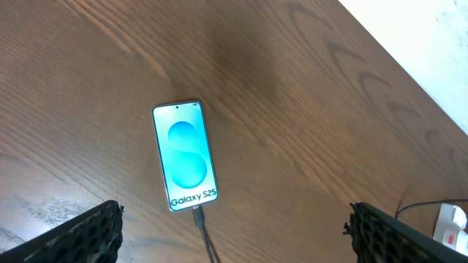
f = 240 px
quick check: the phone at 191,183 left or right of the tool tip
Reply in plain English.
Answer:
The side of the gripper that the phone at 191,183 is on is the left.
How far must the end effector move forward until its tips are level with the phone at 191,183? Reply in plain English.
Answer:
The along-axis distance from the fingertips to the phone at 191,183 works out to 195 mm.
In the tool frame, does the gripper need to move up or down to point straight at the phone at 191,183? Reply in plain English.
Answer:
In the gripper's frame, the vertical direction toward the phone at 191,183 is down.
